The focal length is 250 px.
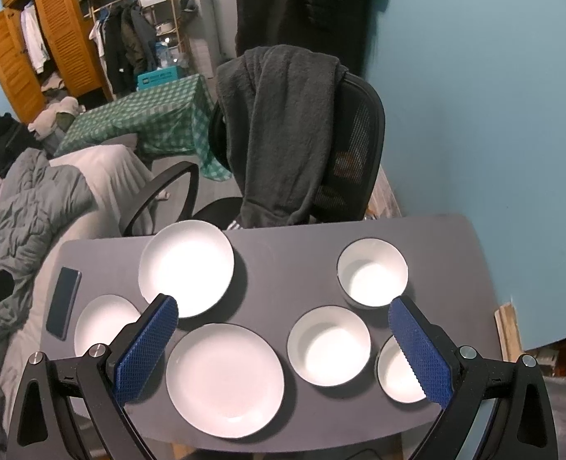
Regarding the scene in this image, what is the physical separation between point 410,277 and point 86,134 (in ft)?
5.88

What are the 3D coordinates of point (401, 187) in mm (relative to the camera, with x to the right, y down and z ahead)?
(378, -135, 749)

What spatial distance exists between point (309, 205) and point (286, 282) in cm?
24.2

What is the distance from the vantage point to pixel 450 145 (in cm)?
45.9

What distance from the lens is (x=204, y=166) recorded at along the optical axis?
4.596ft

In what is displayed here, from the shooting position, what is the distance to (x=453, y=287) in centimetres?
36.7

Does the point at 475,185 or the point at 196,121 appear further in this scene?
the point at 196,121

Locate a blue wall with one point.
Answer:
(501,124)

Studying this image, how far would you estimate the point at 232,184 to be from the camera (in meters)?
1.35

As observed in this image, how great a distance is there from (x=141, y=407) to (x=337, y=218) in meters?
0.55

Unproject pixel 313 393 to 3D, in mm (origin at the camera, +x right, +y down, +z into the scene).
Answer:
(41, 226, 300)

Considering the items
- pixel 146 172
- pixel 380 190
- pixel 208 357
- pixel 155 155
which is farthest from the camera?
pixel 155 155

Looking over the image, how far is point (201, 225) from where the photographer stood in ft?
1.33

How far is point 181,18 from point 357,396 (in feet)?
7.41

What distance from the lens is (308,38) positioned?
708 millimetres

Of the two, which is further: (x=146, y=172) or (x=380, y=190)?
(x=146, y=172)

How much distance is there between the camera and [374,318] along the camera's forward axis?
353 millimetres

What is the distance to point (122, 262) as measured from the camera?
1.339 ft
